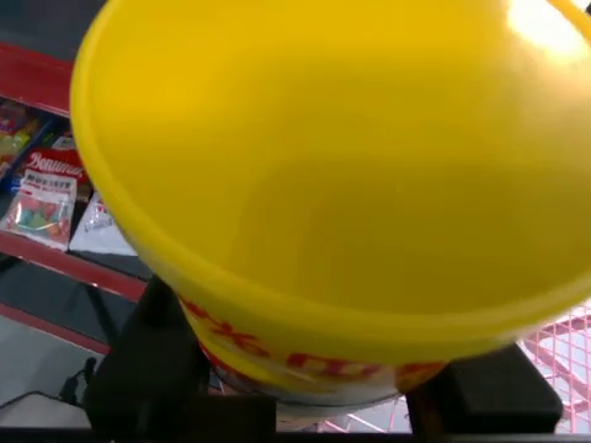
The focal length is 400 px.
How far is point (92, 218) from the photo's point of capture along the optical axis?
636 mm

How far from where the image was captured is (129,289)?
64.2 centimetres

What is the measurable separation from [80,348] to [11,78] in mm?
943

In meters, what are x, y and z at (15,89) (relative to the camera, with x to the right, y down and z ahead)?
(-0.210, -0.099, 0.284)

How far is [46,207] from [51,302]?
17.79 inches

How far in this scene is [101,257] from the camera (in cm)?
63.2

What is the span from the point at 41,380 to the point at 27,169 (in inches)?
25.18

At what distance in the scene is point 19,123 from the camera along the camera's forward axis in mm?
702

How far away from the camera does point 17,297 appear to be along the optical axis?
96.6 cm

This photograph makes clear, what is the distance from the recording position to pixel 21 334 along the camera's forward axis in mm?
1022

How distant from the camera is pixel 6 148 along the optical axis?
0.676m

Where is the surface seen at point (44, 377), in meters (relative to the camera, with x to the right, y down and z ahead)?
(-0.655, 0.407, 0.995)

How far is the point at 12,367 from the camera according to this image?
0.993m

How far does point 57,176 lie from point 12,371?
0.671 meters
